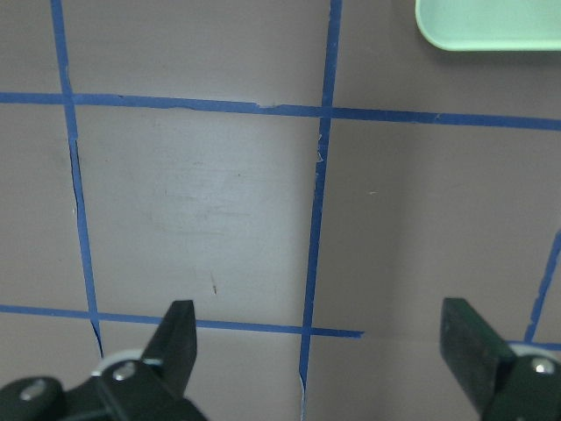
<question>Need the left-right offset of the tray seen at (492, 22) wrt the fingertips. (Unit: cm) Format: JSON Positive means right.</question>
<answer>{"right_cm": 15.3}</answer>
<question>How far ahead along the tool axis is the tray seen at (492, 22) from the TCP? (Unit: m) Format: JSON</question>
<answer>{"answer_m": 0.220}</answer>
